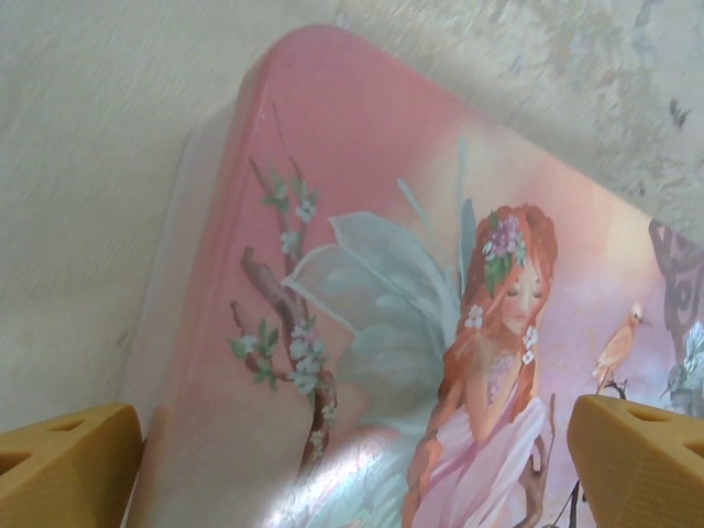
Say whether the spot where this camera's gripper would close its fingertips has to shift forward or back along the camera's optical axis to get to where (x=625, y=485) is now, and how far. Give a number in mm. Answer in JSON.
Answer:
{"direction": "back", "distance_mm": 18}

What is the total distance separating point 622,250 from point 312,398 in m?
0.12

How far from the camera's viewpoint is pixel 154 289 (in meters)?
0.14

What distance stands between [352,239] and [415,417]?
0.04m

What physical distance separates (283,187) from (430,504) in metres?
0.08

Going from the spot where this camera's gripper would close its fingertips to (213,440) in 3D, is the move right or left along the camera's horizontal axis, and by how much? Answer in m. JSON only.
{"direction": "left", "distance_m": 0.025}

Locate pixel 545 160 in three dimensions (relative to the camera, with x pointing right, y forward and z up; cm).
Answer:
(5.7, 12.3, 2.9)

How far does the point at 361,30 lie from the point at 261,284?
0.14m

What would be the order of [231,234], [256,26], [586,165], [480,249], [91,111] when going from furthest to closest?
1. [586,165]
2. [256,26]
3. [91,111]
4. [480,249]
5. [231,234]

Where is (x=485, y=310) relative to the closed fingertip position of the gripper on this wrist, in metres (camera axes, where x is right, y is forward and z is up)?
(0.035, 0.016, 0.022)

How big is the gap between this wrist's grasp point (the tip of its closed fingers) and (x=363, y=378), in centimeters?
1.0

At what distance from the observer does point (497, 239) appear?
0.11 metres

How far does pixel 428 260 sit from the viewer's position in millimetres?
100

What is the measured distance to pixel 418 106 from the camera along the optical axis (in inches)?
3.90

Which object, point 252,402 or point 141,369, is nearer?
point 252,402

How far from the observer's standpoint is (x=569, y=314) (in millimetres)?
128

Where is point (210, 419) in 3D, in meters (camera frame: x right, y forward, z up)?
(-0.025, 0.077, -0.028)

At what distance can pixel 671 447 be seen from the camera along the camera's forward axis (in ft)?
0.22

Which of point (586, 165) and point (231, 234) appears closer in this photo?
point (231, 234)

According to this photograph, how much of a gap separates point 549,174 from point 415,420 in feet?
0.26

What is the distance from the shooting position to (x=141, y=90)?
0.14m

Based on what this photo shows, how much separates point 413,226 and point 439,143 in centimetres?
2.2

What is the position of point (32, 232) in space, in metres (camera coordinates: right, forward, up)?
(-0.093, 0.125, 0.008)

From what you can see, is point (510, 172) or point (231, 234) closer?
point (231, 234)

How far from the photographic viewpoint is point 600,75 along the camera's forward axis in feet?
0.87

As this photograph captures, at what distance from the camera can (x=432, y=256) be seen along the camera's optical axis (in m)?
0.10

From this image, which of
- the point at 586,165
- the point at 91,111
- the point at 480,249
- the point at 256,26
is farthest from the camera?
the point at 586,165
